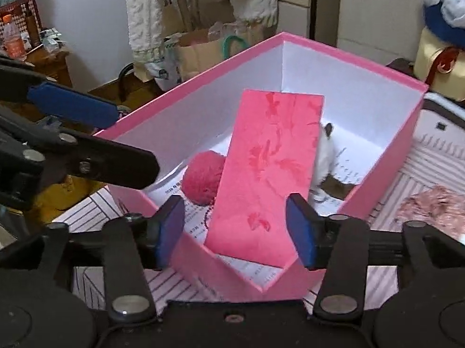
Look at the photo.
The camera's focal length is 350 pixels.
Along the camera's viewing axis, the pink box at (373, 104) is 0.400 m out.
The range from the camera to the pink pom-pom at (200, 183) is 0.357 m.
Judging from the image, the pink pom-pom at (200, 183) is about 0.059 m long.
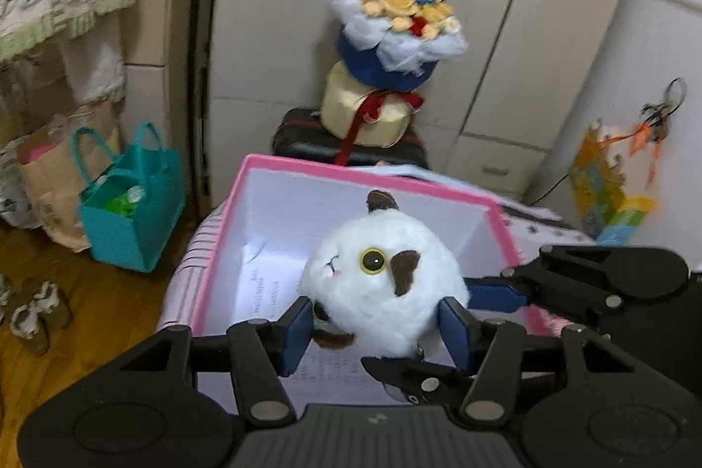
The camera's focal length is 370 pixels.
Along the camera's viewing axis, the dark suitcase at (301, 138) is 0.777 m out.
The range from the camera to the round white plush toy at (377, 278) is 0.147 m.
